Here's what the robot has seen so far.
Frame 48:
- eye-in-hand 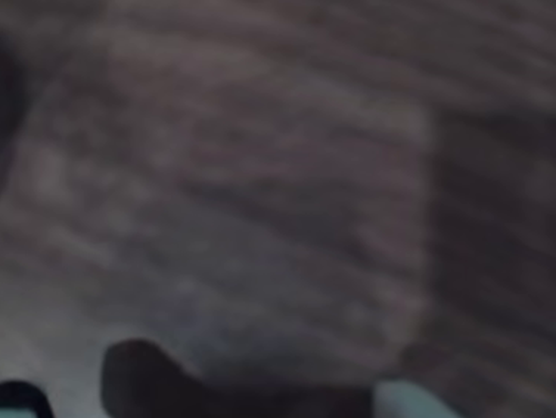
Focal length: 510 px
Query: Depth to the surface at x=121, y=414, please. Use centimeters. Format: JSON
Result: {"value_cm": 15.4}
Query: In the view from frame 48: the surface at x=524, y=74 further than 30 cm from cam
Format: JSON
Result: {"value": false}
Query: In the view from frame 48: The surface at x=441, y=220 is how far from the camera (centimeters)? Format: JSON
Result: {"value_cm": 15.5}
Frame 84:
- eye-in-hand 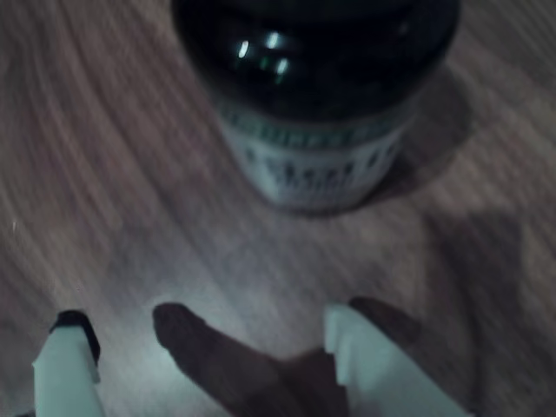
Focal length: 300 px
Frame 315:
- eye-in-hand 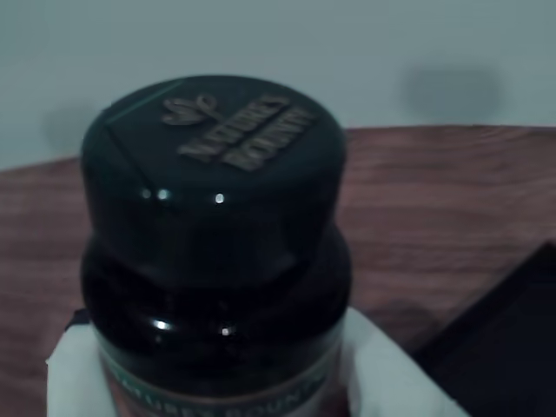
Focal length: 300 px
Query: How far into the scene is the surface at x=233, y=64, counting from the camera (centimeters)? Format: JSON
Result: {"value_cm": 33.3}
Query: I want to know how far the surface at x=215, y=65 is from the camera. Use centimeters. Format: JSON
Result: {"value_cm": 33.5}
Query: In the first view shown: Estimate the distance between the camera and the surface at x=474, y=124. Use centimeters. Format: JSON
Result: {"value_cm": 15.9}
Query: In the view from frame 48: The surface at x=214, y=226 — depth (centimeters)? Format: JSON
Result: {"value_cm": 15.9}
